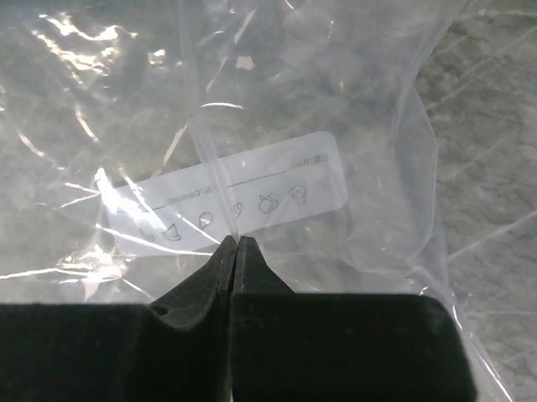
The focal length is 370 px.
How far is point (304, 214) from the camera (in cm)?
18.4
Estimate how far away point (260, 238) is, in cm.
18.8
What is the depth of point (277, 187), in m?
0.181
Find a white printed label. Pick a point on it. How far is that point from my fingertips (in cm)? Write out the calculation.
Where the fingertips would meet: at (240, 245), depth ≈ 14.9 cm
White printed label: at (284, 176), depth ≈ 17.9 cm
Ahead = object depth − fingertip depth = 17.9 − 14.9 = 3.0 cm
Right of the fingertips ≈ 2.0 cm
Down from the fingertips ≈ -3.0 cm
Straight-line distance = √(ahead² + right² + down²) = √(3.0² + 2.0² + (-3.0)²) = 4.7 cm
